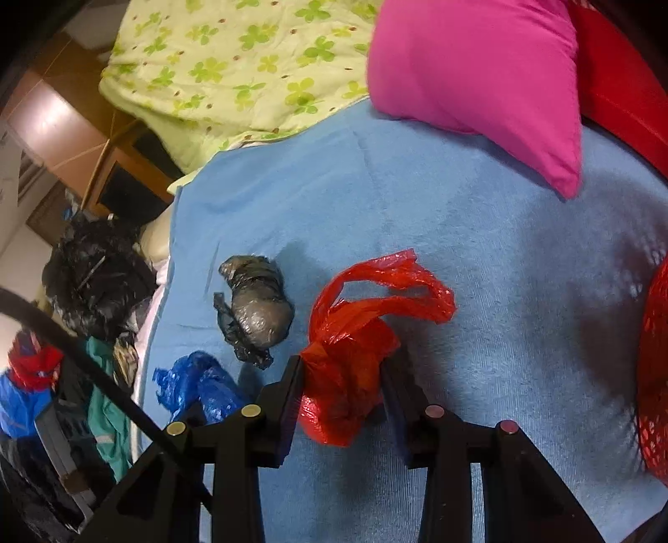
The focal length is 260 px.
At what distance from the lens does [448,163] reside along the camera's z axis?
214mm

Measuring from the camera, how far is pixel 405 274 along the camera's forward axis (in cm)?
14.3

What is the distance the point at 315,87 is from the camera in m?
0.53

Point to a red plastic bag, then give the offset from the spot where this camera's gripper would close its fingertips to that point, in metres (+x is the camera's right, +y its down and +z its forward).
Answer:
(351, 355), offset (0.005, -0.007, -0.008)

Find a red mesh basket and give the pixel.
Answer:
(656, 376)

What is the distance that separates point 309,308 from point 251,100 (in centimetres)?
69.5

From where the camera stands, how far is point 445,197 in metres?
0.20

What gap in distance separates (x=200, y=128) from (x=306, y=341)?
3.078 feet

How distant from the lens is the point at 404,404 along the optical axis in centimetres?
7.9

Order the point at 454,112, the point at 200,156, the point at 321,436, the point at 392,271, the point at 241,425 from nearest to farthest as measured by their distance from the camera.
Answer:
the point at 241,425 < the point at 321,436 < the point at 392,271 < the point at 454,112 < the point at 200,156

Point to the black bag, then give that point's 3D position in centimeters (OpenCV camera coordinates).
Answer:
(259, 309), at (-6.5, 1.2, 20.3)

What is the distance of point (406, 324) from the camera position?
17.3cm

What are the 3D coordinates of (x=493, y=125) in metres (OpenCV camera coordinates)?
(0.132, -0.145, 0.154)

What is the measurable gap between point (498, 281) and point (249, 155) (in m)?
0.57

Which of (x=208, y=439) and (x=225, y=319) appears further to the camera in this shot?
(x=225, y=319)

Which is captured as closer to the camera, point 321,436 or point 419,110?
point 321,436

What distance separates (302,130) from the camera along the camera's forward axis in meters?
0.53

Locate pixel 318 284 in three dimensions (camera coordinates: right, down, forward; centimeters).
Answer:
(-1.8, -1.0, 23.7)

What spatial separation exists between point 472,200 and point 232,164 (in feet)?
1.72

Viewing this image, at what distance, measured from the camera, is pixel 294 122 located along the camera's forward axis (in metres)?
0.57
